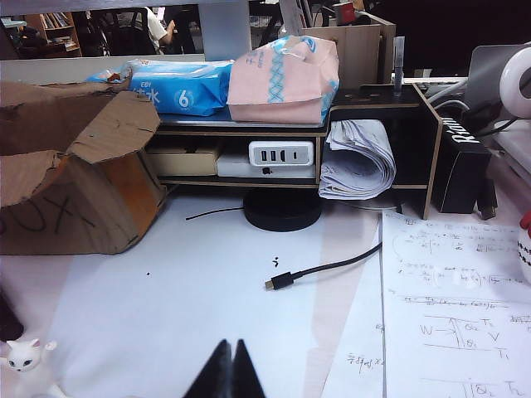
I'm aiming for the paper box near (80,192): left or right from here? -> I'd say left.
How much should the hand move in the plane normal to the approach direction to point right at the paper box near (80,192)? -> The gripper should go 174 mm to the left and 100 mm down.
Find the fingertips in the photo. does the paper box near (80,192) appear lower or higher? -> The paper box near (80,192) is higher in the photo.
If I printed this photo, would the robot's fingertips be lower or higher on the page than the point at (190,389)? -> In the photo, the robot's fingertips appear higher than the point at (190,389).
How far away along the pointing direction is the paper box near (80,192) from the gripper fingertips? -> Something like 239 mm.
